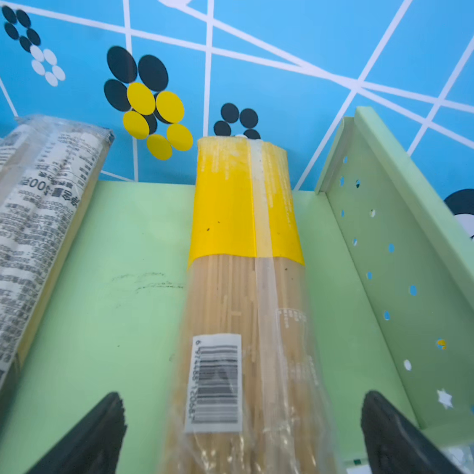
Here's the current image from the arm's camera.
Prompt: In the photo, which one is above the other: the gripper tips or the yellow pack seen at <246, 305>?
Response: The yellow pack seen at <246, 305> appears above the gripper tips in the photo.

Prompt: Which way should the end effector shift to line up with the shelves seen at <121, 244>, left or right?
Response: left

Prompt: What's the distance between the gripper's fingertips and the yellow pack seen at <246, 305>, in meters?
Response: It measures 0.053 m.

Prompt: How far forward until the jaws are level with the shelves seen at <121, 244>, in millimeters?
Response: Roughly 116 mm.

